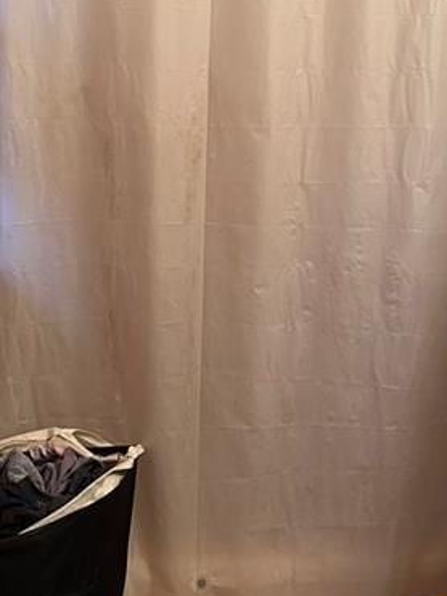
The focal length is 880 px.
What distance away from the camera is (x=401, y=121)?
5.76ft

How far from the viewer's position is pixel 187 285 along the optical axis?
1.81 meters

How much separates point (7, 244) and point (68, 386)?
0.33 m

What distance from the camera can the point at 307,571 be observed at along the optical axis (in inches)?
79.6

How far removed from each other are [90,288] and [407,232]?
660mm

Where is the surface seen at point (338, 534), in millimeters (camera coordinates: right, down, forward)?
(251, 511, 2006)

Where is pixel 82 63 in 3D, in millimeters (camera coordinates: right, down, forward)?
(-277, -461, 1686)

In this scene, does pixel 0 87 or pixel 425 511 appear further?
pixel 425 511

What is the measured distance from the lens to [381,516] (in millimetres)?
1995

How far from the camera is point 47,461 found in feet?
5.64

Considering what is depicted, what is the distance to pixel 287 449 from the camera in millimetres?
1940

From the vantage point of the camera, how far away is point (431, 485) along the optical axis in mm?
1989

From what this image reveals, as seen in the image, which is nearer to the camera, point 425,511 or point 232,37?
point 232,37

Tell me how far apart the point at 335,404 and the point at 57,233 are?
2.26 feet

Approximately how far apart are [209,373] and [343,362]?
11.1 inches

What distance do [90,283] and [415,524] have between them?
0.89 meters

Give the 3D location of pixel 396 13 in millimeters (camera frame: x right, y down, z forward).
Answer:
(343, -564, 1699)

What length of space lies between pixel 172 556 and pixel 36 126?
97cm

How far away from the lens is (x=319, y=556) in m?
2.02

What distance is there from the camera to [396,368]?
1895mm
